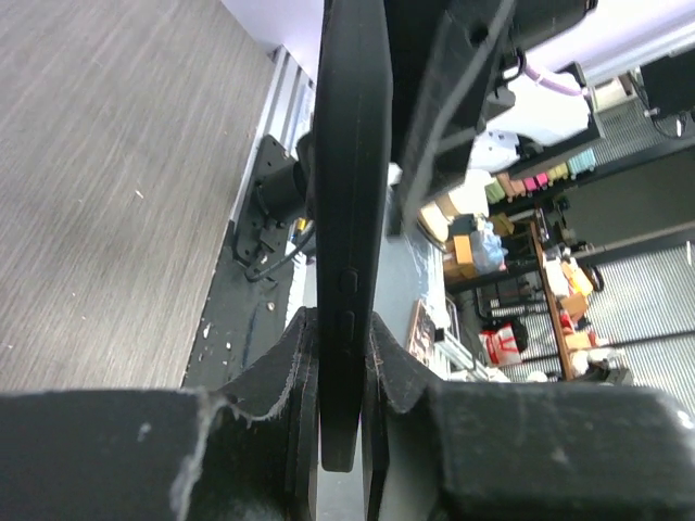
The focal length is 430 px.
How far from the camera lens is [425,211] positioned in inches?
34.12

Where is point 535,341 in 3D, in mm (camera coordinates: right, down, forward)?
(1631, 684, 3694)

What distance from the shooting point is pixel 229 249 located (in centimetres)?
45.2

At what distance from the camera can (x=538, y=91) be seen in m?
0.45

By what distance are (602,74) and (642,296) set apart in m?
3.83

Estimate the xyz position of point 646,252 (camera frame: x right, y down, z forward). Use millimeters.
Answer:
(2737, -96, 3873)

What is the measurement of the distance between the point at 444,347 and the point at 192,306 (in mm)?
578

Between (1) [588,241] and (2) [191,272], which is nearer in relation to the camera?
(2) [191,272]

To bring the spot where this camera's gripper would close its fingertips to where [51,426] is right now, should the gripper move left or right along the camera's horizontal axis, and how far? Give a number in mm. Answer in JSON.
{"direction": "left", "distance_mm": 19}

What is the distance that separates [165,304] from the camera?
0.37 metres

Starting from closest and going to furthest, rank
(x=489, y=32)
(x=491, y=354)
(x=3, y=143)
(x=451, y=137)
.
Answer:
(x=489, y=32)
(x=451, y=137)
(x=3, y=143)
(x=491, y=354)

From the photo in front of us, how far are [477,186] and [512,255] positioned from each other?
3.29 m

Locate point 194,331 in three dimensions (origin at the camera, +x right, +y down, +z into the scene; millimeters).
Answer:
(-139, 62, 386)

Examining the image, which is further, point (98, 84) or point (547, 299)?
point (547, 299)

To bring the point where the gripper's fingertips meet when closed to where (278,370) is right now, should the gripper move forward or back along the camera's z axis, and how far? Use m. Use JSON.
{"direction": "back", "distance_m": 0.063}

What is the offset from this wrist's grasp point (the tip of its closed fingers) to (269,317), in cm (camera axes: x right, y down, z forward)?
(-8.3, 4.2, 32.1)

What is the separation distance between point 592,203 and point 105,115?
15.656 feet

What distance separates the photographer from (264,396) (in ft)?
0.23

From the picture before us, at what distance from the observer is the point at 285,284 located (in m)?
0.51

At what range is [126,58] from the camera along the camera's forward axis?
16.15 inches

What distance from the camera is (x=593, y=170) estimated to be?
4308mm

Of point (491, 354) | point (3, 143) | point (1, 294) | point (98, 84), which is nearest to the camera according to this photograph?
point (1, 294)

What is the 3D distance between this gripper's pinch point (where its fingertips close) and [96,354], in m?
0.25

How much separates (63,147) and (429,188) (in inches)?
12.04

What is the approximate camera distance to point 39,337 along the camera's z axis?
0.923ft

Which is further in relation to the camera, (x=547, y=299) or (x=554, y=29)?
(x=547, y=299)

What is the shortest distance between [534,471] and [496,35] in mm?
174
